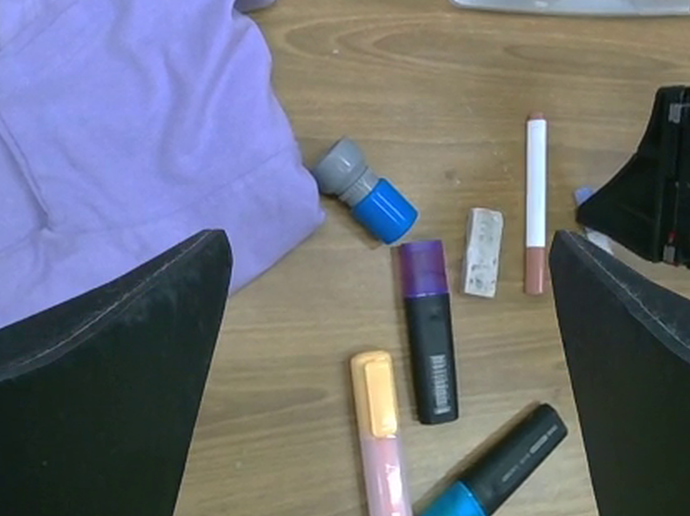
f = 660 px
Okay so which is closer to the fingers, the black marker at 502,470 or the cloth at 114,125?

The cloth.

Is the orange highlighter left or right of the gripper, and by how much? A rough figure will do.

2 cm to the left.

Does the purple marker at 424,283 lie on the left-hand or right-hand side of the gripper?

Right.

